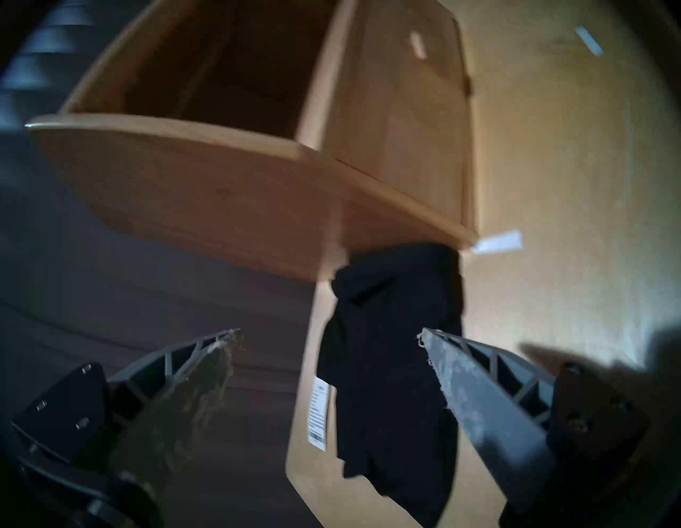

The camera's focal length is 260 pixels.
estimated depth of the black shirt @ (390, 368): 260 mm
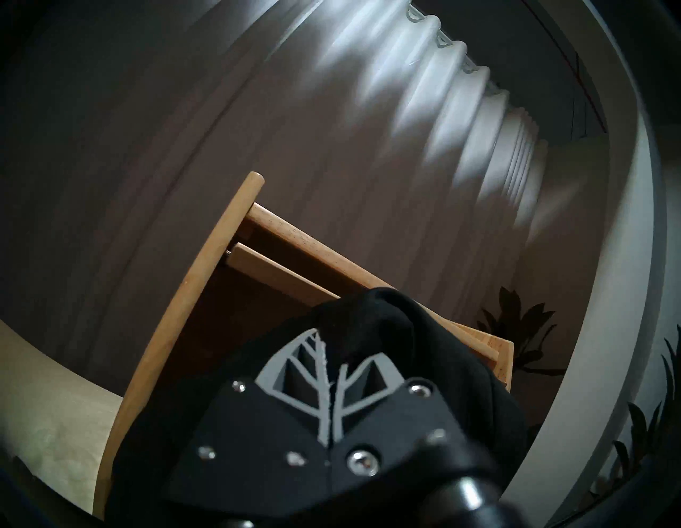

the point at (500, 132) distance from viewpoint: 1623 mm
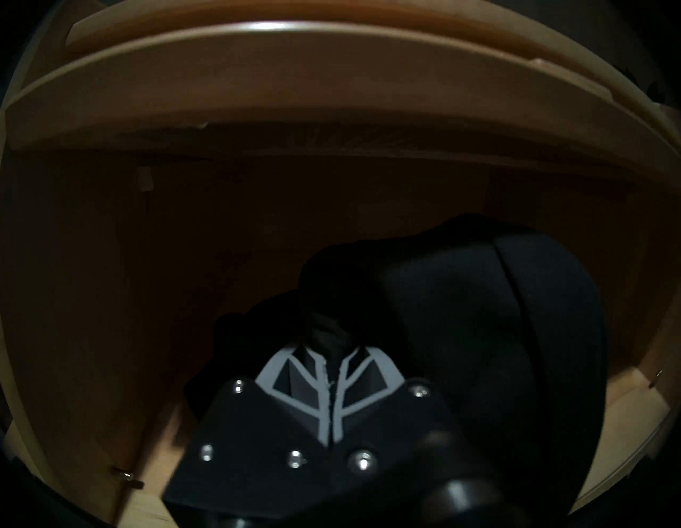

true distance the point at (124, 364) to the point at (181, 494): 106 mm
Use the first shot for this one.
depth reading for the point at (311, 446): 388 mm
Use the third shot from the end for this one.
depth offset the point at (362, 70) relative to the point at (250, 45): -212 mm
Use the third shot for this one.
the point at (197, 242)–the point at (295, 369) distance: 165 mm
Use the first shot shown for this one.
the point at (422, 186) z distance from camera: 202 mm
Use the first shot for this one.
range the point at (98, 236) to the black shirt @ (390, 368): 1077 mm
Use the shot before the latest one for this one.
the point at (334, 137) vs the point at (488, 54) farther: The point at (488, 54)
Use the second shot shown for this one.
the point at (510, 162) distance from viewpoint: 1603 mm
